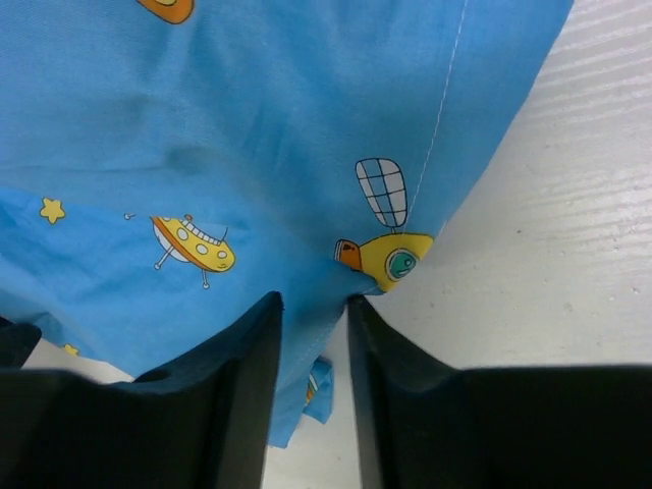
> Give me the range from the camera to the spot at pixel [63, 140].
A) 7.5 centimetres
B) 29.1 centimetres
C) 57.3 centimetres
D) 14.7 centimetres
D
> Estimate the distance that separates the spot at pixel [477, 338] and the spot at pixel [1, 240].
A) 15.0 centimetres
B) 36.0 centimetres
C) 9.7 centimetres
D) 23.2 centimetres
D
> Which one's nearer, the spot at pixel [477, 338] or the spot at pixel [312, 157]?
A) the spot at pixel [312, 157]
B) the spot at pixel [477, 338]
A
